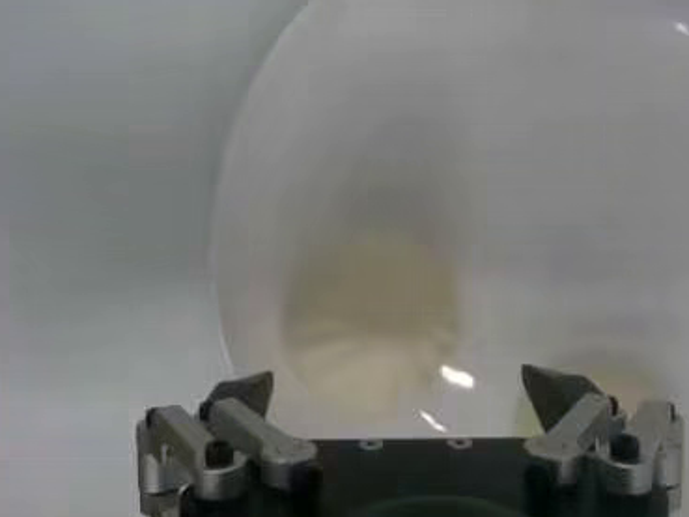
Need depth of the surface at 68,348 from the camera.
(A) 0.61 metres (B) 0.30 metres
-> (B)
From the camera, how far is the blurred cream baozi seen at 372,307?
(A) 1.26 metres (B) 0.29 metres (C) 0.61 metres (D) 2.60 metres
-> (B)
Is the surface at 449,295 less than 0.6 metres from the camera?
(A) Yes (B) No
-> (A)
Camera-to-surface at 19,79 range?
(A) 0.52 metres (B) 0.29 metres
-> (B)
